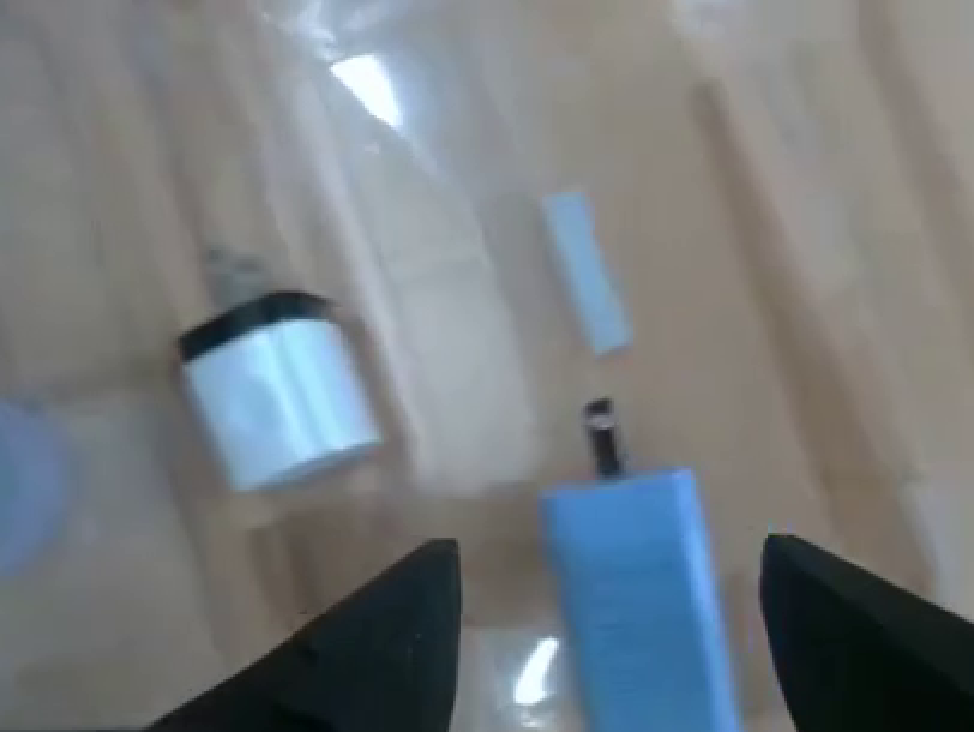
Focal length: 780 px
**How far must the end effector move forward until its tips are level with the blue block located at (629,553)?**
Only counting the approach direction, the blue block located at (629,553) is forward of the fingertip plane by 2.1 centimeters.

